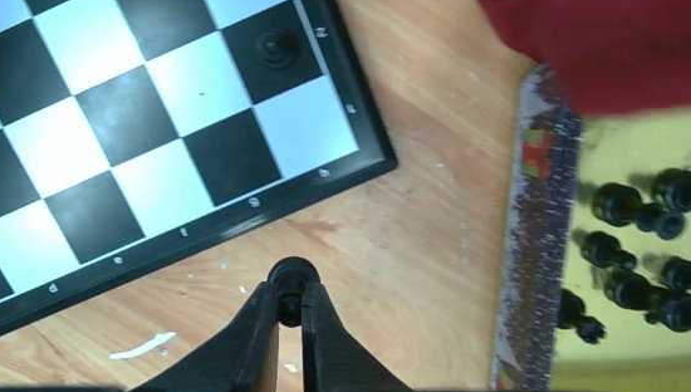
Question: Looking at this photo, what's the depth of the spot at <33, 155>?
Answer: Approximately 0.210 m

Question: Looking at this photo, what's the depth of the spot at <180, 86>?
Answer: Approximately 0.211 m

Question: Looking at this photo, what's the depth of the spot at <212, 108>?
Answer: Approximately 0.214 m

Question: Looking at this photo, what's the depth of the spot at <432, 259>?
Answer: Approximately 0.254 m

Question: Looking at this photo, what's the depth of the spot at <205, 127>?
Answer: Approximately 0.215 m

